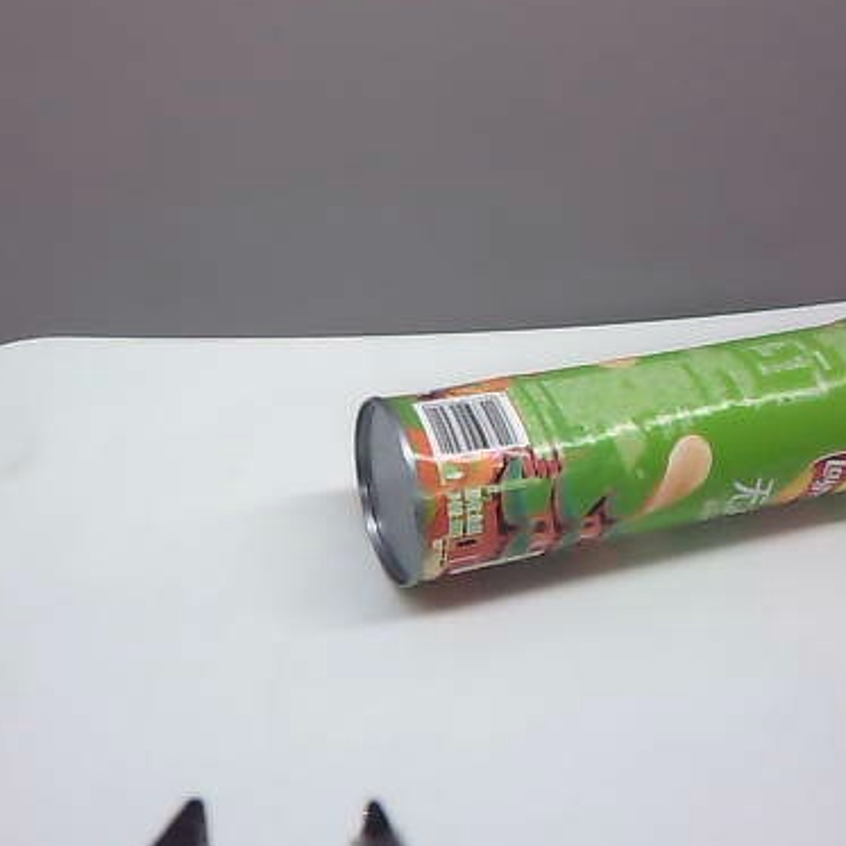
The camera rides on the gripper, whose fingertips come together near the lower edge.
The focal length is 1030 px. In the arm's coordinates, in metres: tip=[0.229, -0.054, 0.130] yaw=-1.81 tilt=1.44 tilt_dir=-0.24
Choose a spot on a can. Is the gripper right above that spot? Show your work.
Can: at (495, 470)
Where the gripper would land: below the image
Offset right in the image ≈ 0.045 m
Offset up in the image ≈ 0.203 m
Image right, in the arm's axes = (cos(yaw), sin(yaw)) = (cos(-1.81), sin(-1.81)) = (-0.237, -0.972)
Image up, in the arm's axes = (-sin(yaw), cos(yaw)) = (0.972, -0.237)
Move = offset right · image right + offset up · image up = 0.045 · (-0.237, -0.972) + 0.203 · (0.972, -0.237) = (0.187, -0.092) m
New position = tip + move = (0.229, -0.054) + (0.187, -0.092) = (0.416, -0.146) m
Length of the move = √(0.187² + (-0.092)²) = 0.208 m
Lined up (within 0.02 m)? 0.208 ≥ 0.02, so no
